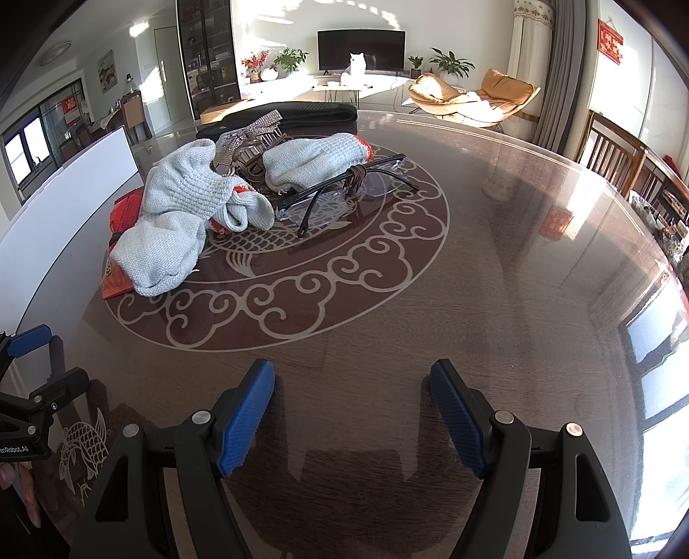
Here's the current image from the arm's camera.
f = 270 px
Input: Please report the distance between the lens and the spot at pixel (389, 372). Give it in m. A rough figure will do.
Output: Roughly 0.12 m
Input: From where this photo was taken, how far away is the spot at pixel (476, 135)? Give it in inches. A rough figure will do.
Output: Roughly 14 in
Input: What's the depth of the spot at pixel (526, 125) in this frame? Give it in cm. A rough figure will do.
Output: Roughly 165 cm
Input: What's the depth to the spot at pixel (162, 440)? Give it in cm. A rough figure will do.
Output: Roughly 6 cm
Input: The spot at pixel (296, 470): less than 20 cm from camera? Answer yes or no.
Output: Yes
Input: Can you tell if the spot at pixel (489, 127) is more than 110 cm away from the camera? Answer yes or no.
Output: Yes
